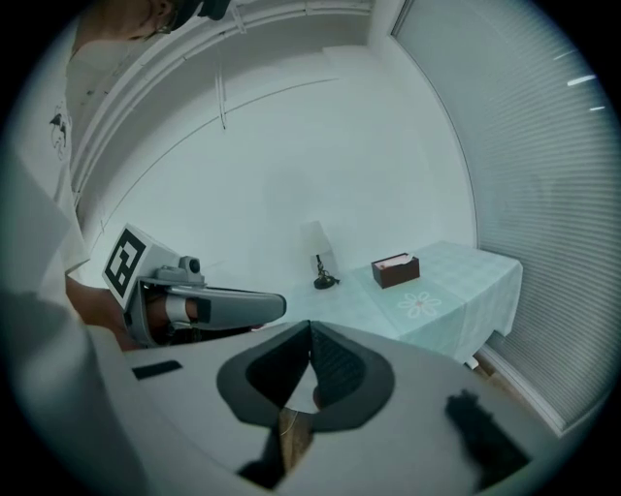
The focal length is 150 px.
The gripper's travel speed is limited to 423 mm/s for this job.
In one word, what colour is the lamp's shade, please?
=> White
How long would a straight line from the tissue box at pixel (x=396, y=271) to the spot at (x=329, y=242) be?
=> 42.8 centimetres
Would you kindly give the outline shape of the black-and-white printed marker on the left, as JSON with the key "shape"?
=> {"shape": "square"}
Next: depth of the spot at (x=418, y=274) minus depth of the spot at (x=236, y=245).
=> -31.8 centimetres
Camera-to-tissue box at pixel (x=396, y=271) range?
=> 61.0 centimetres
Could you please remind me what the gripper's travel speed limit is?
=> The gripper's travel speed limit is 423 mm/s.
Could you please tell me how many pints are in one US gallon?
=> Eight pints
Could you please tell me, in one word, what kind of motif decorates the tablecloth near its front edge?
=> Flower
